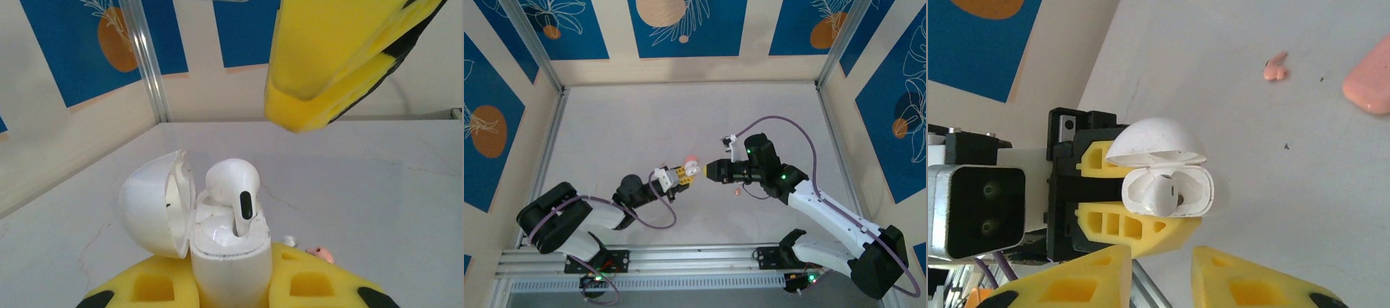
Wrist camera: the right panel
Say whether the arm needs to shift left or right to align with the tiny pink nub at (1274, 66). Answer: right
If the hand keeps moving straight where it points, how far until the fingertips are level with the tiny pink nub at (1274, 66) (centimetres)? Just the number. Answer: 24.0
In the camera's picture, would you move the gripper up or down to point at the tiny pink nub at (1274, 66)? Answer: up
